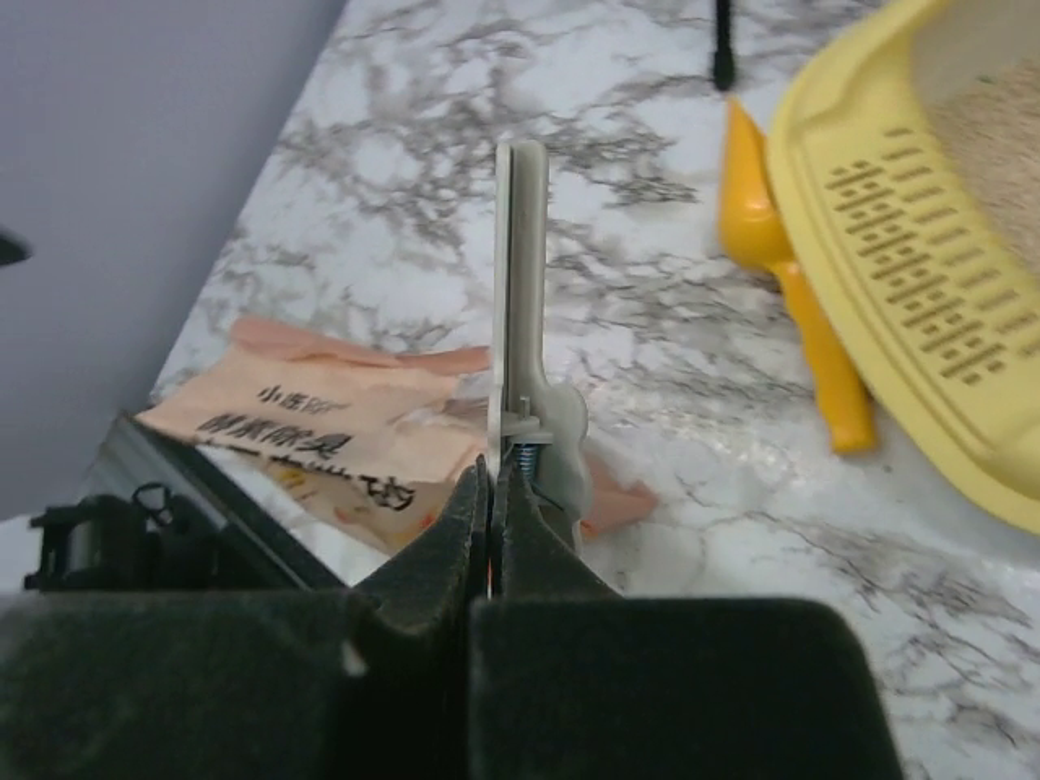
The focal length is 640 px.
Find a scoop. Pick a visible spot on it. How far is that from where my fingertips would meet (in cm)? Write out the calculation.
Where the fingertips would meet: at (498, 478), depth ≈ 14.9 cm
Scoop: at (753, 234), depth ≈ 36.5 cm
Ahead = object depth − fingertip depth = 36.5 − 14.9 = 21.6 cm
Right of the fingertips ≈ 13.8 cm
Down from the fingertips ≈ -11.1 cm
Distance = √(ahead² + right² + down²) = √(21.6² + 13.8² + (-11.1)²) = 27.9 cm
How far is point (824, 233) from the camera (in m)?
0.304
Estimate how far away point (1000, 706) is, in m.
0.292
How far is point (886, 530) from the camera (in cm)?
33.4
